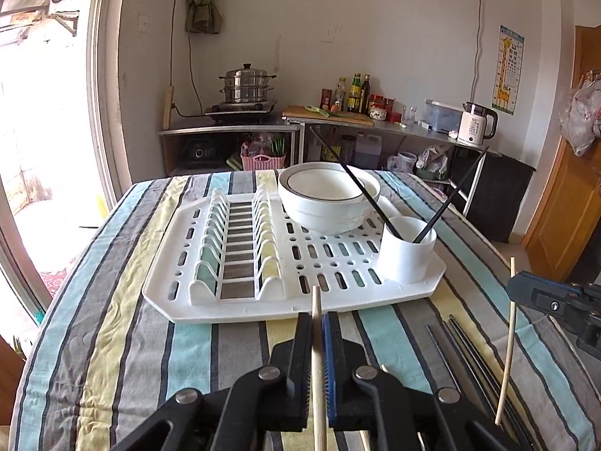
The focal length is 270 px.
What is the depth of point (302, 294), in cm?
30.2
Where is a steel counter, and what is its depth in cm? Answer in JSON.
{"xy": [364, 126], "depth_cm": 113.4}
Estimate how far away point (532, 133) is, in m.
1.40
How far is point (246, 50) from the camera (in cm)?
125.0
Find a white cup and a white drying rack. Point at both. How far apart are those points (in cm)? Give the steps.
White cup: at (407, 256), depth ≈ 30.0 cm
White drying rack: at (242, 313), depth ≈ 26.4 cm
Gap in the image plane ≈ 19.2 cm
Depth gap = 30.0 − 26.4 = 3.6 cm
Straight-line distance = √(gap in the image plane² + depth gap²) = √(19.2² + 3.6²) = 19.5 cm
